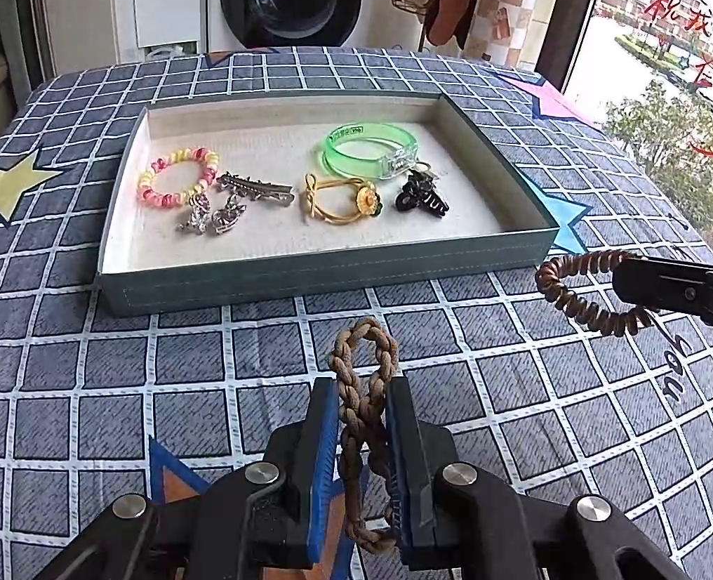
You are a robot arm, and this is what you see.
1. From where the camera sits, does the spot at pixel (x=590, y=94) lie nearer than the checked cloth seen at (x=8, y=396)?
No.
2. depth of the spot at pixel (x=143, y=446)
18.1 cm.
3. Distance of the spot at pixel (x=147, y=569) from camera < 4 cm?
No.
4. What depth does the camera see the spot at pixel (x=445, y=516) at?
6.9 cm.
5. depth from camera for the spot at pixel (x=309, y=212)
29.9 cm.
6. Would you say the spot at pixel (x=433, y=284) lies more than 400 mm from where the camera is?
No.
